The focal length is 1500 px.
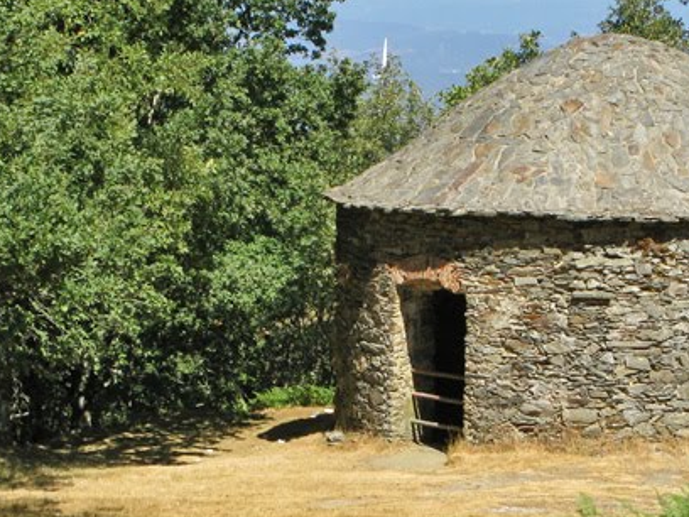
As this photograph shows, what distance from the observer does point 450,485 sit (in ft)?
57.6

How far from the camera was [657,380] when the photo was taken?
61.5 ft

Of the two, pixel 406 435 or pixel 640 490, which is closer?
pixel 640 490

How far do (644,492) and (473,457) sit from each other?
123 inches

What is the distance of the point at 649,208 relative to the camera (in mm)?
18476

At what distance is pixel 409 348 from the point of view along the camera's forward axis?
2064 cm

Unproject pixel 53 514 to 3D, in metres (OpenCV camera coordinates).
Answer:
(-3.15, 2.77, 16.16)

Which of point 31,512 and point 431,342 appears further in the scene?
point 431,342

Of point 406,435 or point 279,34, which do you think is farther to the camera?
point 279,34

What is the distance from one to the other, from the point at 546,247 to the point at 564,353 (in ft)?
4.51

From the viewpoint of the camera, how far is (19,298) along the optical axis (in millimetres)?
15284

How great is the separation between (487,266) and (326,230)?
380 inches

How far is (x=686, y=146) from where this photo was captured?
1949cm

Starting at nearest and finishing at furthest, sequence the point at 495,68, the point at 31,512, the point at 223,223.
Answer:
the point at 31,512 → the point at 223,223 → the point at 495,68

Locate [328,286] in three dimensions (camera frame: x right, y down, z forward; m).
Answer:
(-0.32, 0.57, 30.32)

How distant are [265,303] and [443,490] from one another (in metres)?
8.61

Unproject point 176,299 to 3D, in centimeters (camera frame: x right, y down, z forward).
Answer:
(-276, 68, 2467)

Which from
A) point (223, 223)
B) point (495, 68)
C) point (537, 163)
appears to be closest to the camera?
point (537, 163)

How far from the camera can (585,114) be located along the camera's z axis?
65.6 ft

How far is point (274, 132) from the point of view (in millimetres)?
26312

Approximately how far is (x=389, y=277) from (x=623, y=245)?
328 cm

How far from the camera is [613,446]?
1879 cm

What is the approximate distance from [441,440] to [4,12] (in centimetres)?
870
